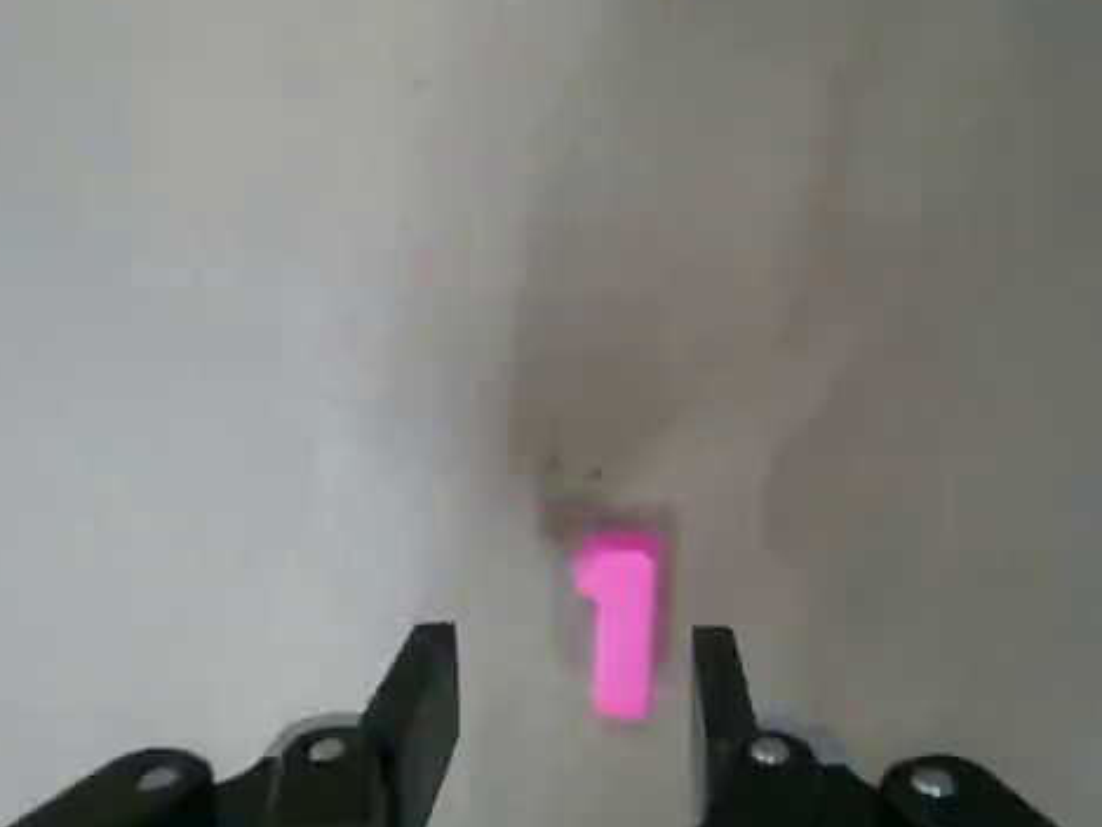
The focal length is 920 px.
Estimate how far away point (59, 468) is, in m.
0.20
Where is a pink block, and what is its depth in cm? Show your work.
Location: (616, 567)
Edges: (607, 714), (619, 531)
Span in pixels = √((619 − 607)² + (714 − 531)²) = 183 px
Actual span ≈ 3.6 cm
Distance = focal length × actual span ÷ span in pixels = 920 × 3.6 ÷ 183 = 18.1 cm
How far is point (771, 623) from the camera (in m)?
0.19
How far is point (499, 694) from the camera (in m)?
0.20
